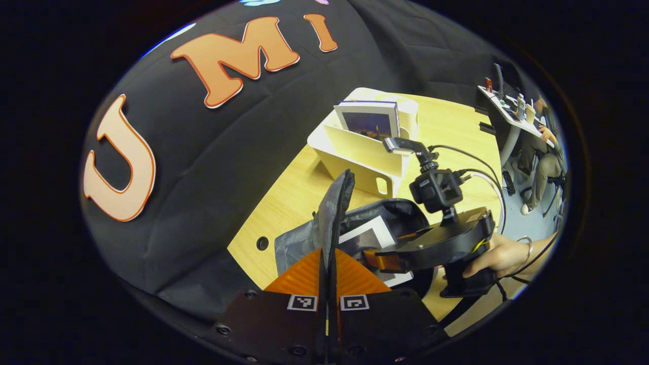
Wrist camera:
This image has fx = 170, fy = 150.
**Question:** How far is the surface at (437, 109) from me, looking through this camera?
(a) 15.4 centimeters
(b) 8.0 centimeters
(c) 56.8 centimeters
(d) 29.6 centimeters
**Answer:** c

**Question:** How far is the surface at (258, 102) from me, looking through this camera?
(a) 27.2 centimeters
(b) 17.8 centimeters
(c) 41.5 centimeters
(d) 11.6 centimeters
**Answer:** c

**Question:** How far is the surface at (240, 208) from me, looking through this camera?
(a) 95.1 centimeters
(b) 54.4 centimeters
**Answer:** b

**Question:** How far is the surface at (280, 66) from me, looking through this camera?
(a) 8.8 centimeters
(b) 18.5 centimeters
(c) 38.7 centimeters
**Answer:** c

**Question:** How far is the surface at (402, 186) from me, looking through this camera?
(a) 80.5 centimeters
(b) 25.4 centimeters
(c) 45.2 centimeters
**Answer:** c

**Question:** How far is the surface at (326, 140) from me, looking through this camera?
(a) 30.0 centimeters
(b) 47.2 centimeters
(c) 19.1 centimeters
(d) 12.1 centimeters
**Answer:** b

